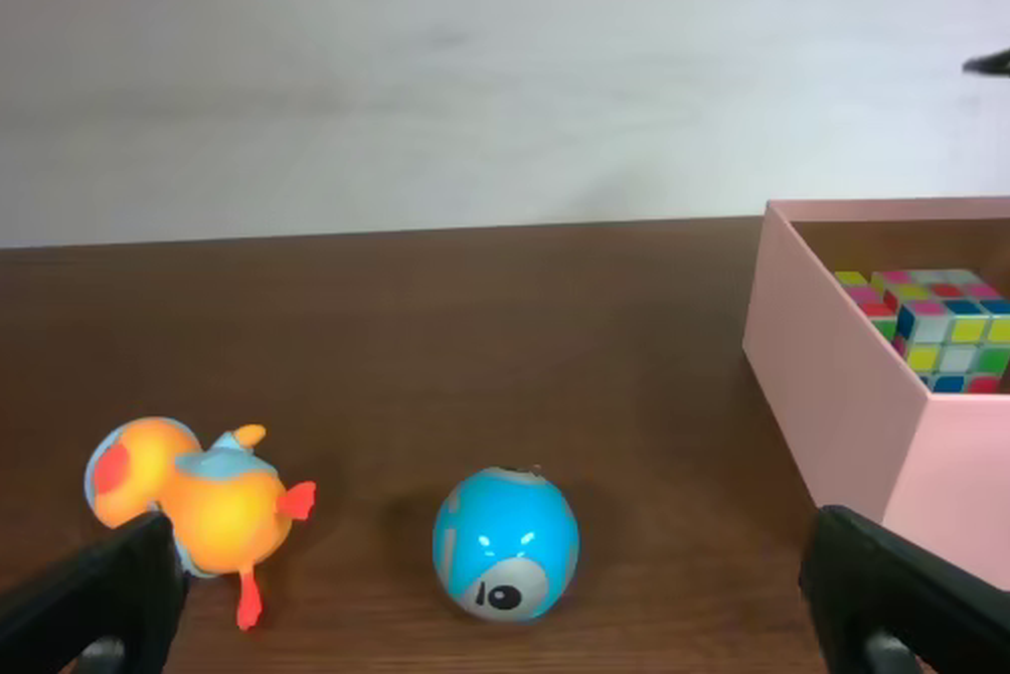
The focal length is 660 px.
Is the ball slimmer than 10 cm?
a. Yes b. No
a
Would moving the duck left or right bring it to the horizontal centre of the image?
a. right b. left
a
Locate the ball first; is the duck on its left or right side in the image?
a. left b. right
a
